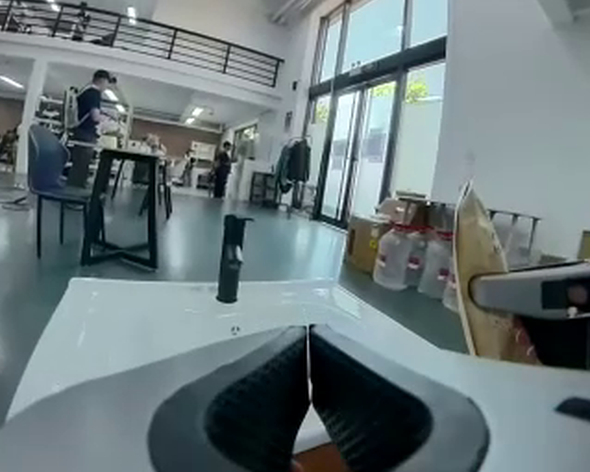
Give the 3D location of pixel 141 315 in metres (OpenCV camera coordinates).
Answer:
(-0.262, 0.144, 0.451)

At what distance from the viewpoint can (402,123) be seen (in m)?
3.38

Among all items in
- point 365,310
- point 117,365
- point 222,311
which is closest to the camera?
point 117,365

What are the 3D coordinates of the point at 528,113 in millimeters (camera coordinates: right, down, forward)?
(1938, -927, 1739)

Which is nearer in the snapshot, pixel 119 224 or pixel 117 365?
pixel 117 365

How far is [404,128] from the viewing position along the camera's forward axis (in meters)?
3.36

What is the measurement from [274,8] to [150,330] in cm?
745.7

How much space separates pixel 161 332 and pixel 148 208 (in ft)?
4.80

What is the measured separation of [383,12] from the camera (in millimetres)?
3446

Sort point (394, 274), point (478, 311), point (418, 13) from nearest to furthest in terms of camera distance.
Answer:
point (478, 311), point (394, 274), point (418, 13)

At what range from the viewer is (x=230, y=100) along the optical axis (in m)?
5.92

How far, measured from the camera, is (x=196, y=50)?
5004mm

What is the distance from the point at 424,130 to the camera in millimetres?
3087

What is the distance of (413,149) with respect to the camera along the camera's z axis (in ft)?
10.67

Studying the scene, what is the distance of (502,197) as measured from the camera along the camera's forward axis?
6.682ft

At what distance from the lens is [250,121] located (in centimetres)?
686.3

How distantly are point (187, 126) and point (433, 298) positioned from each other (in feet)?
22.65

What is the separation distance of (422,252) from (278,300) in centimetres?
192.3

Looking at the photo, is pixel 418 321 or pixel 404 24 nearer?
pixel 418 321

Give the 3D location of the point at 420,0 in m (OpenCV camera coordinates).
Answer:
(1.801, -3.234, 2.841)

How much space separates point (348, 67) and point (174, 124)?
474.5cm

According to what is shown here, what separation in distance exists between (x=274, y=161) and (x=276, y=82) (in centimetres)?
200.7
